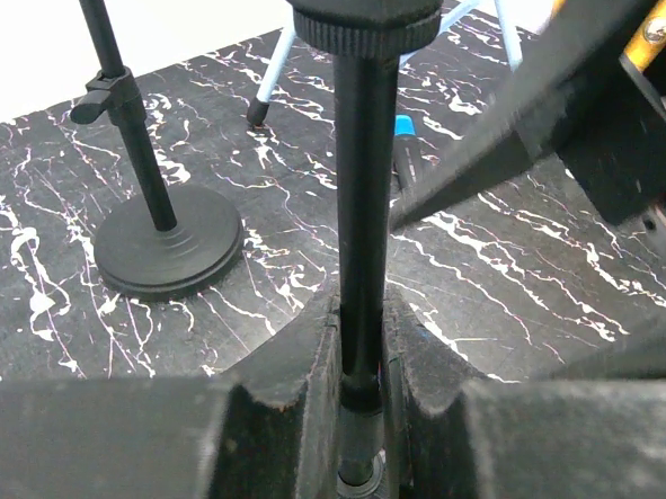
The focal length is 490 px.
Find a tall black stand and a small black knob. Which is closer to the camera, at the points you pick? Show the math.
Tall black stand: pixel (168, 246), depth ≈ 36.2 cm
Small black knob: pixel (91, 105), depth ≈ 26.3 cm
Compare the depths: 26.3 < 36.2
Closer: small black knob
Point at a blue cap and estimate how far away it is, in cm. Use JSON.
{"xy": [407, 124], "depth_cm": 49.4}
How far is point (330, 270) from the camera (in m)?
0.377
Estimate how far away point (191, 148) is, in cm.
47.3
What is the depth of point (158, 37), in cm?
57.2
